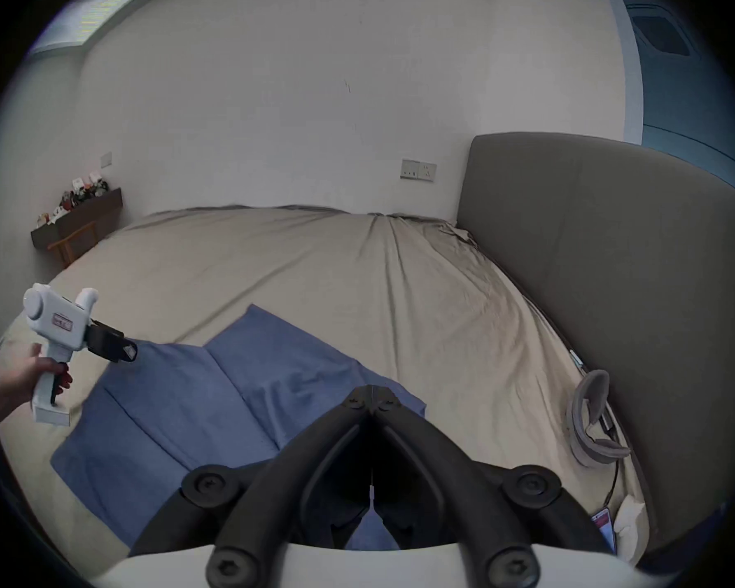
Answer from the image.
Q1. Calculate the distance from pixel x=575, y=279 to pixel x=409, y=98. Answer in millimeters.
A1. 1038 millimeters

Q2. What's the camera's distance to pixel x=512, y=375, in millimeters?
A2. 358 millimeters

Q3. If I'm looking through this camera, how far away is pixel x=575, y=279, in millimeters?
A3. 410 millimeters

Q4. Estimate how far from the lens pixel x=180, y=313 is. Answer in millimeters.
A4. 402 millimeters

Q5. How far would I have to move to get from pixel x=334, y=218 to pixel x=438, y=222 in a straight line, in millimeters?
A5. 531 millimeters

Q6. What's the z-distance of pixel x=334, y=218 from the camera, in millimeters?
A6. 1041 millimeters

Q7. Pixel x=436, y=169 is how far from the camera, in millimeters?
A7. 1050 millimeters

